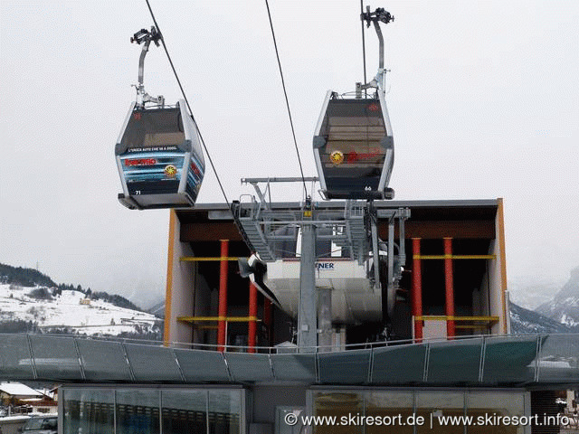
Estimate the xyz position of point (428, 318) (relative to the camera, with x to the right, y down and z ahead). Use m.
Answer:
(6.47, 4.74, 38.41)

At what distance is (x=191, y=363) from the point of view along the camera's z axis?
22.9m

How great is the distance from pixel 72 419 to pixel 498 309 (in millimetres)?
21365

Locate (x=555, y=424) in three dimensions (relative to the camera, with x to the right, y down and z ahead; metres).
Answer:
(7.97, 6.23, 24.73)

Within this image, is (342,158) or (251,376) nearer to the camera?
(342,158)

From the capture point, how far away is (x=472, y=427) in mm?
22672

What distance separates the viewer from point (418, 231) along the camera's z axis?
1553 inches

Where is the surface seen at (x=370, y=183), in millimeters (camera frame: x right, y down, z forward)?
(1829, -766, 18625)

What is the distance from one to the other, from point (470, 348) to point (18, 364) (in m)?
13.1

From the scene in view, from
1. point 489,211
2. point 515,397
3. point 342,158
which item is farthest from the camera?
point 489,211

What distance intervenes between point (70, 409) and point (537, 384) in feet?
45.6

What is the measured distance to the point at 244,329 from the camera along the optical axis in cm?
5122

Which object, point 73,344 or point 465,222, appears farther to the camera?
point 465,222

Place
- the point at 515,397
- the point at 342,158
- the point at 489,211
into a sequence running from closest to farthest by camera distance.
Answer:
the point at 342,158
the point at 515,397
the point at 489,211

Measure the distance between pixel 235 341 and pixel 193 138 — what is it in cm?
3281

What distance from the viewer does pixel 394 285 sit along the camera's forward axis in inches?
1259

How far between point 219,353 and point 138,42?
864cm

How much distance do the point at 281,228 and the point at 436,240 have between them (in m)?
19.4

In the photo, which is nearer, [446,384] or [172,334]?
[446,384]

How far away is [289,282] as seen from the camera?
3569 centimetres

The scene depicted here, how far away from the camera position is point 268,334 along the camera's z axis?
4534 centimetres

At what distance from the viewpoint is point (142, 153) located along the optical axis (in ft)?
63.0

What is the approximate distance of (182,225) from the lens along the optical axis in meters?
41.2
